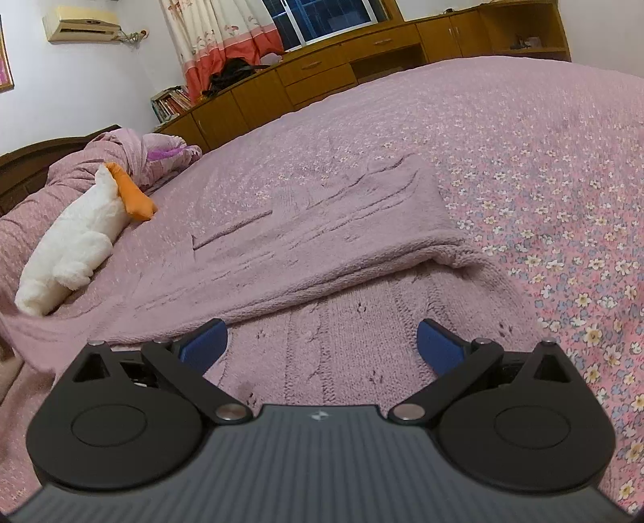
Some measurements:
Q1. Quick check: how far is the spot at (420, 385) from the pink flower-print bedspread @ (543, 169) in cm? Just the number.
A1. 22.6

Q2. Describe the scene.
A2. A gripper is held over a bed with a pink floral cover, with a pink knitted garment laid out in front of it. A white plush toy with an orange part lies on the left. Behind the bed are wooden cabinets, a window with a curtain, some books and a wall-mounted air conditioner.

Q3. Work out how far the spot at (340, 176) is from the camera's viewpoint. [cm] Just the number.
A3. 36.5

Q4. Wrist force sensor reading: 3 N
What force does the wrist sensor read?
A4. 3 N

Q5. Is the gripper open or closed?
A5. Open

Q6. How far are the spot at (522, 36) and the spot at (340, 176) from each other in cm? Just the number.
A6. 248.3

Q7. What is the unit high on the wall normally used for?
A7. It is an air conditioner, used for cooling a room.

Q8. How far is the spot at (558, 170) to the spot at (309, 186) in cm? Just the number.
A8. 28.8

